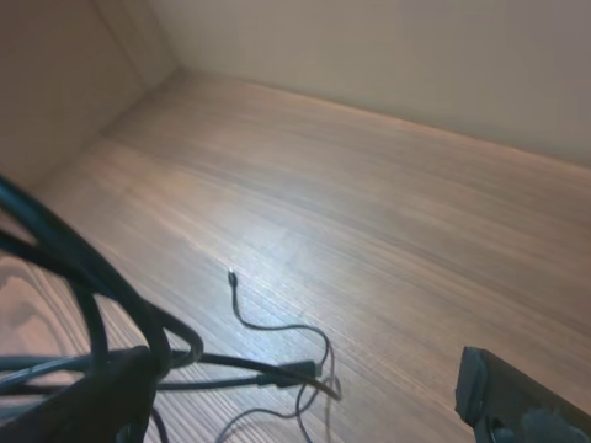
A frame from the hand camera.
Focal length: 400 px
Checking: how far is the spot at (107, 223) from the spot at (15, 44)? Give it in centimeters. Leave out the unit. 39.7
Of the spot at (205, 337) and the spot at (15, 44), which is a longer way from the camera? spot at (15, 44)
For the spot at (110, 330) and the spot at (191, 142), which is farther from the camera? spot at (191, 142)
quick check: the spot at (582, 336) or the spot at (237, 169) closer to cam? spot at (582, 336)
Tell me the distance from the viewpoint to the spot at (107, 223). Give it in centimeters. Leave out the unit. 75.2
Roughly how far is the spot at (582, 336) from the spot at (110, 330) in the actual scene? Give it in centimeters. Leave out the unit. 60.7
